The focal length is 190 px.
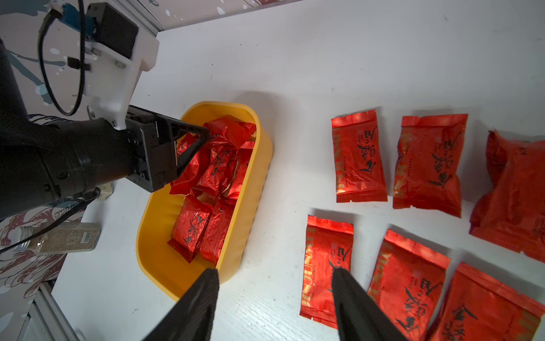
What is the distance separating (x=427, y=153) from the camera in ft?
0.627

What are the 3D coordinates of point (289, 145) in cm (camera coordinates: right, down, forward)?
(2.5, -3.3, 28.8)

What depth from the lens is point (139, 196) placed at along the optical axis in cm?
41.0

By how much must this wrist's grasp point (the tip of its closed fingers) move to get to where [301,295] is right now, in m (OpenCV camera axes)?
(0.034, 0.094, 0.137)

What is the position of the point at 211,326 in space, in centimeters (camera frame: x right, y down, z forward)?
(-2.9, 6.9, 8.9)

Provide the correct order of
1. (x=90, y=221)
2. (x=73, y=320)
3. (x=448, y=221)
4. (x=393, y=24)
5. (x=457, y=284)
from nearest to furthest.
(x=457, y=284)
(x=448, y=221)
(x=393, y=24)
(x=73, y=320)
(x=90, y=221)

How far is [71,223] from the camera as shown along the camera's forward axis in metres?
0.414

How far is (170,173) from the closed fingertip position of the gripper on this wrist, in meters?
0.151

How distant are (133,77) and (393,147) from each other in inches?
10.83

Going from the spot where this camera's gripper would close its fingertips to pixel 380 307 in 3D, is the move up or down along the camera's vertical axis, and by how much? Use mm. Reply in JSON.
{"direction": "down", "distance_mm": 77}

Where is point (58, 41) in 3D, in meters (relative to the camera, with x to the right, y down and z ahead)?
(-0.503, -0.278, 0.446)

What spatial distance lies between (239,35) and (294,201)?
0.349m

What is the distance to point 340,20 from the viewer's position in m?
0.307

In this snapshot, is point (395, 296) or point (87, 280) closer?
point (395, 296)

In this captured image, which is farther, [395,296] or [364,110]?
[364,110]

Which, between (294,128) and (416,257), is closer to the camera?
(416,257)

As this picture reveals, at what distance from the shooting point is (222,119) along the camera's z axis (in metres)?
0.293

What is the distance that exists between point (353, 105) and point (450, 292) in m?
0.211

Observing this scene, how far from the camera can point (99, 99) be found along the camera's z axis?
164 mm

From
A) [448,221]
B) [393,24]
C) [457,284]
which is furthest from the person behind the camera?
[393,24]

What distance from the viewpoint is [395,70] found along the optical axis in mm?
250

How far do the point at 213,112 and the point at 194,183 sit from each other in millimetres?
109

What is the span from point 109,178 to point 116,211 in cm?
35.2

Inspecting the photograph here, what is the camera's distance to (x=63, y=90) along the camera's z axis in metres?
0.465

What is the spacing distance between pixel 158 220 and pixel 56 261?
1.584ft

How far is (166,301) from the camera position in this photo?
1.027ft

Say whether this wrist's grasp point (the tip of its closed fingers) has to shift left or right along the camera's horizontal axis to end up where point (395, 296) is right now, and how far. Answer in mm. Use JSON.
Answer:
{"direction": "right", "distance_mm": 119}
